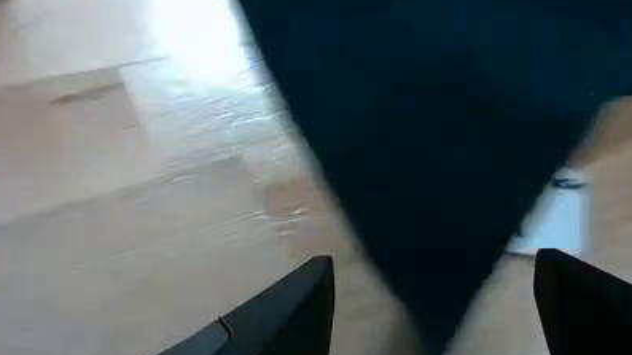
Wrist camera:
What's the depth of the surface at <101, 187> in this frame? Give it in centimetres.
~13.9 centimeters.
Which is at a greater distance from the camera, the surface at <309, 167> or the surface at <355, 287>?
The surface at <309, 167>.
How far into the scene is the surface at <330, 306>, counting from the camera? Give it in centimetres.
~9.6 centimeters.
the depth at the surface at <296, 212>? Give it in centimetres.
~14.2 centimeters.
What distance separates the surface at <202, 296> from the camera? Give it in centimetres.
~12.6 centimeters.
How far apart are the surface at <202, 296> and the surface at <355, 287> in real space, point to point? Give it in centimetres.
~3.7 centimeters.
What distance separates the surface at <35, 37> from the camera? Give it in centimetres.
~16.6 centimeters.
